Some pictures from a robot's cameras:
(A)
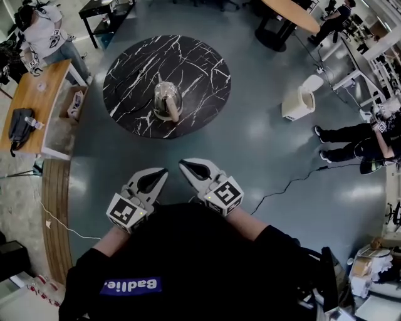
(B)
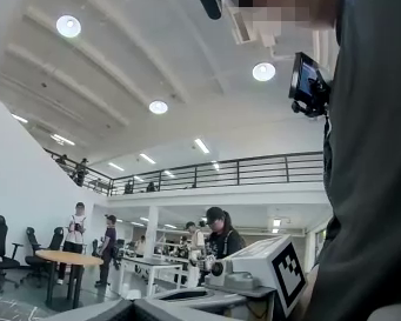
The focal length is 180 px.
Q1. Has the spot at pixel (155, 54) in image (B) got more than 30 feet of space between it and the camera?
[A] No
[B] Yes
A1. A

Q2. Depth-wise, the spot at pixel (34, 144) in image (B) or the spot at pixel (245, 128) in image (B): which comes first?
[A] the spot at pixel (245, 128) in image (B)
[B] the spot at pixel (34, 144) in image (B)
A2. B

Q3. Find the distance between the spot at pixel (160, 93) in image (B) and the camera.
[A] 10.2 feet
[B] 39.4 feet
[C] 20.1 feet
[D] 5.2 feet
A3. C

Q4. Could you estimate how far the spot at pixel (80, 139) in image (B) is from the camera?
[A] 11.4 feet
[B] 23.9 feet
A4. B

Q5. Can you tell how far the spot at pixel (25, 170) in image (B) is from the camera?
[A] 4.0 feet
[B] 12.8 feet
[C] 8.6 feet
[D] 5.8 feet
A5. C

